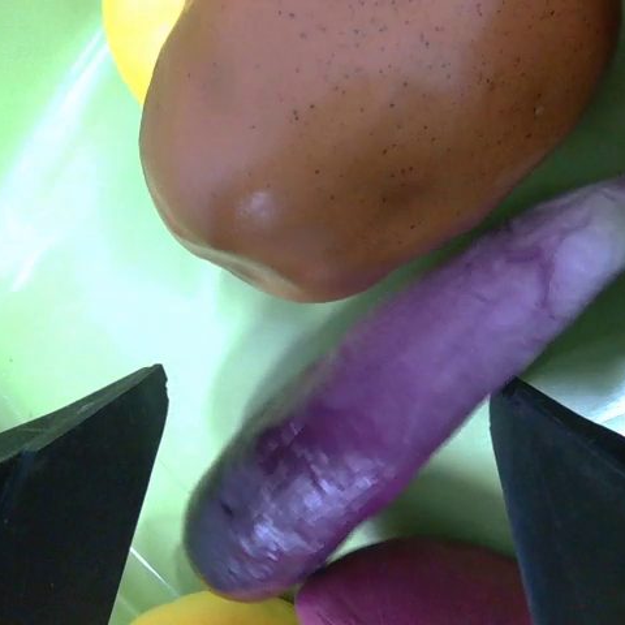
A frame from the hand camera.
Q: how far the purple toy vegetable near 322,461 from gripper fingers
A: About 2.9 cm from the purple toy vegetable near 322,461.
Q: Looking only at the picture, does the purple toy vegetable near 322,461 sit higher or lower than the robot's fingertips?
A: In the picture, the purple toy vegetable near 322,461 appears lower than the robot's fingertips.
